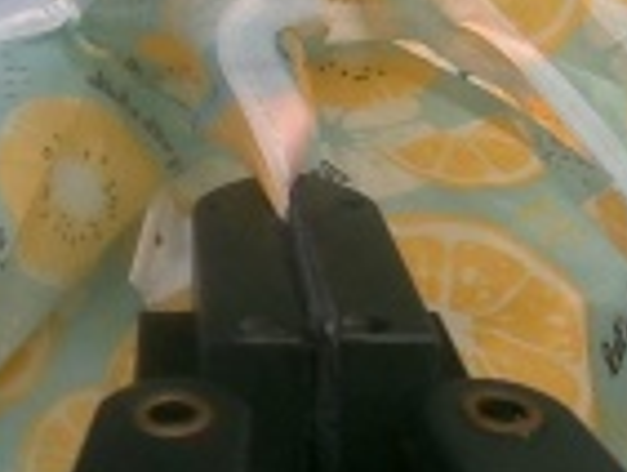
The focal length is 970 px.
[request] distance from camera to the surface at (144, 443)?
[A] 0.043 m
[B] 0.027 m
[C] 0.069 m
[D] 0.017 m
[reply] [C]
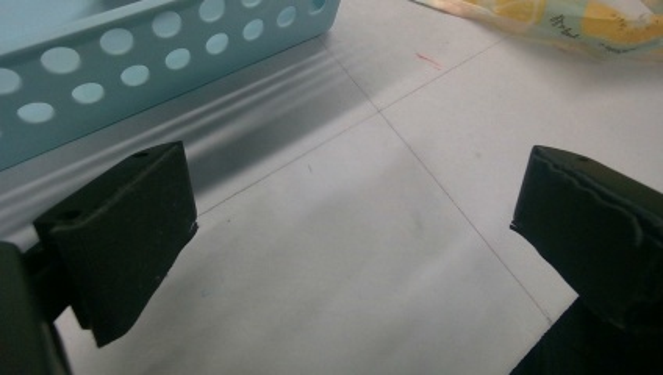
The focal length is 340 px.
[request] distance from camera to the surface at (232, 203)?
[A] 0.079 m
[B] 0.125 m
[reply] [B]
